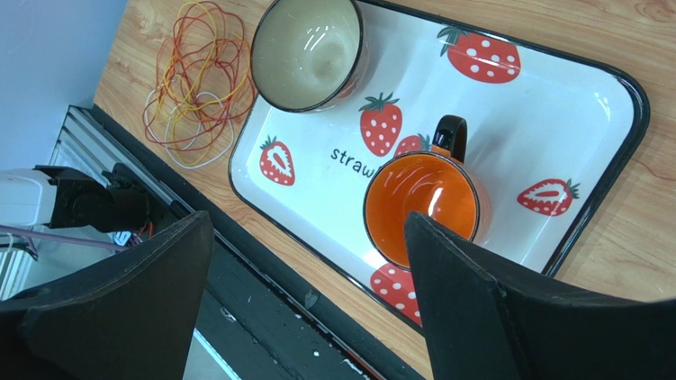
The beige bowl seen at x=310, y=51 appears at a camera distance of 430 mm.
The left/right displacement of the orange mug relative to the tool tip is 105 mm to the right.
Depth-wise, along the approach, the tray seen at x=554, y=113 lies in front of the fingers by 160 mm.
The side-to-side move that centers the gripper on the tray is 203 mm to the right.
